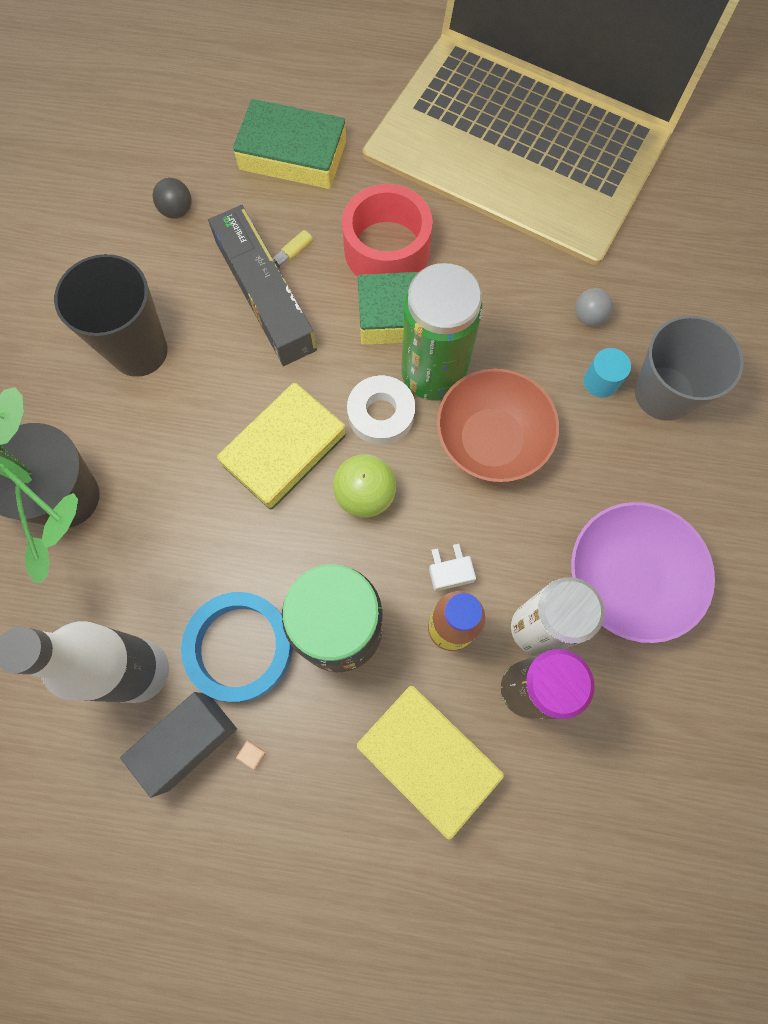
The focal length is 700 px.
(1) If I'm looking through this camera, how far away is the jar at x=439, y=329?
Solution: roughly 61.6 centimetres
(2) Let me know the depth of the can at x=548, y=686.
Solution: roughly 54.2 centimetres
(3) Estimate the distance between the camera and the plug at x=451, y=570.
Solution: roughly 68.2 centimetres
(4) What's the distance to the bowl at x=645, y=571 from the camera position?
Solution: roughly 69.9 centimetres
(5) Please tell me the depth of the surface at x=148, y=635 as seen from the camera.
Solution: roughly 68.5 centimetres
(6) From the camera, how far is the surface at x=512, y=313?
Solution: roughly 78.4 centimetres
